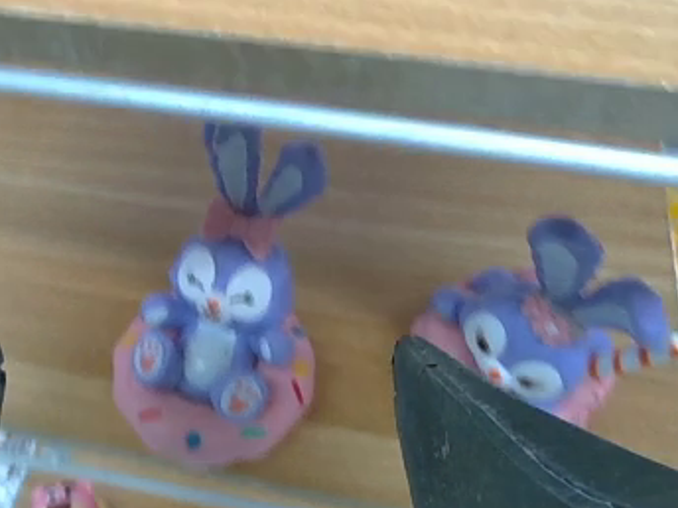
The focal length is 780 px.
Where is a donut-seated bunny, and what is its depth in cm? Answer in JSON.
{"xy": [533, 329], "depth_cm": 19.3}
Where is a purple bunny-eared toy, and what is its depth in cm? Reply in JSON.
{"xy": [223, 317], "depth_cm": 22.2}
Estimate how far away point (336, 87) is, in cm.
10.2
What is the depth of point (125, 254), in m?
0.284
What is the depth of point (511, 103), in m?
0.098
